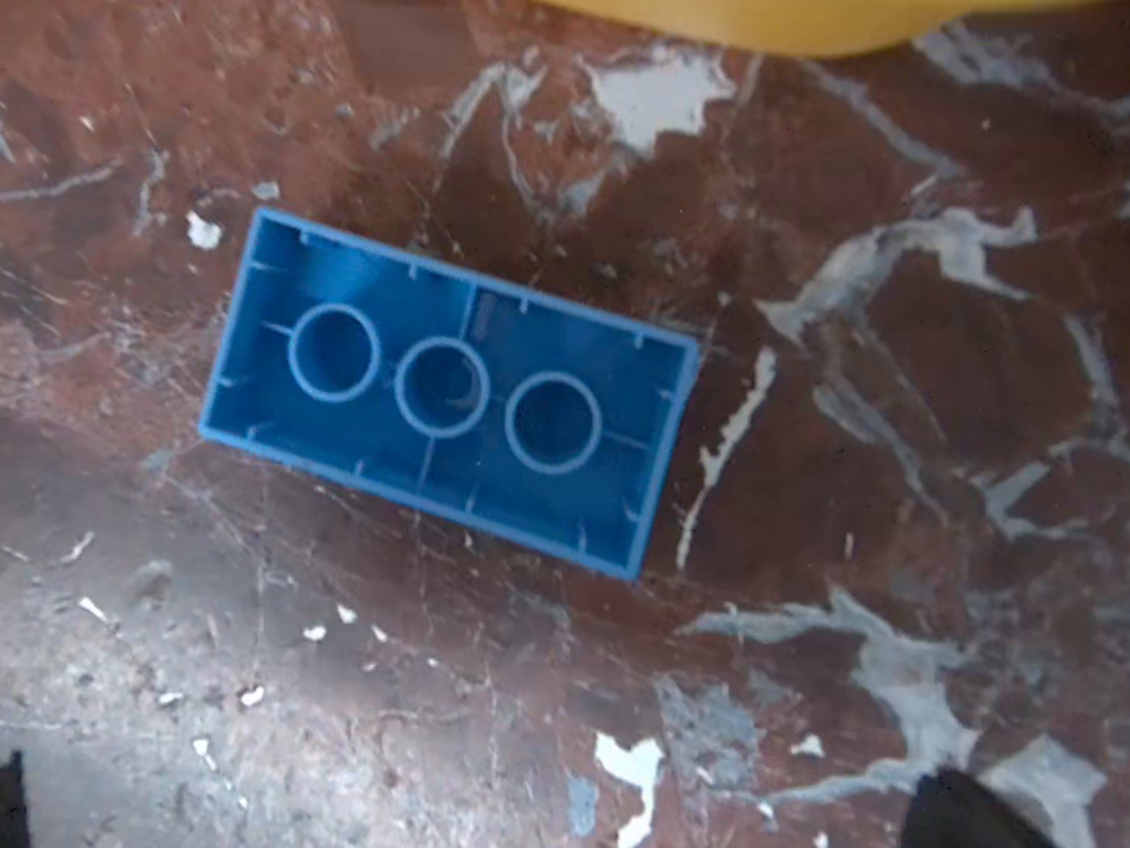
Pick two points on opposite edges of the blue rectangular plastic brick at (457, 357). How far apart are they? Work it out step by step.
Real size ≈ 3.2 cm
Opposite edges: (412, 505), (482, 276)
Apparent size = √((482 − 412)² + (505 − 276)²) = 239 px
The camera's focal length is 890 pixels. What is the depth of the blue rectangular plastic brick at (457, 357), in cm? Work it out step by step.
Distance = focal length × real size / apparent size = 890 × 3.2 / 239 = 11.9 cm
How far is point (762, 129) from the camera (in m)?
0.142
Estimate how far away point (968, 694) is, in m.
0.138
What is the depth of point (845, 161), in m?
0.141
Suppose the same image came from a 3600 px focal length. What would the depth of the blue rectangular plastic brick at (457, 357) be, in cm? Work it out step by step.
Distance = focal length × real size / apparent size = 3600 × 3.2 / 239 = 48.2 cm
